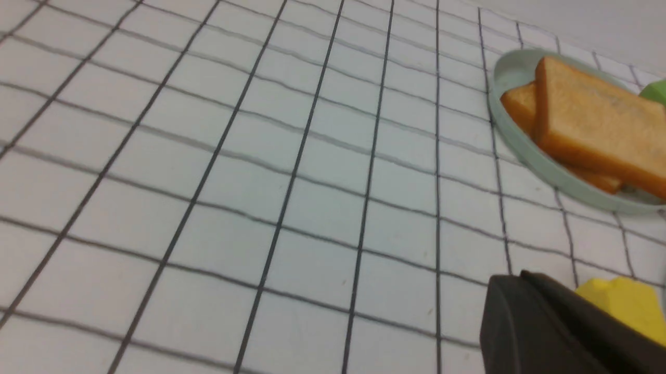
<question>How far into the scene is the yellow cube at (625,306), counting from the camera? Reply in plain English.</question>
<answer>I'd say 25.2 cm.</answer>
<question>Is the spot at pixel (539,181) less than 20 cm out from the lens? (yes/no)</question>
<answer>no</answer>
<question>Tell me the distance between the camera and the spot at pixel (178,44). Reply in plain English.</question>
<answer>About 32.9 cm from the camera.</answer>
